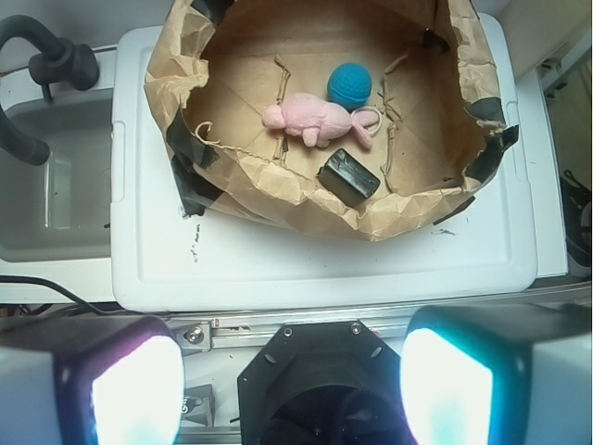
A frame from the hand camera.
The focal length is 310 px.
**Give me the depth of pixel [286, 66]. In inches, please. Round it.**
12

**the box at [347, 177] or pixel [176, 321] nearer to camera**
box at [347, 177]

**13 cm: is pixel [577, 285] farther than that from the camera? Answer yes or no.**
Yes.

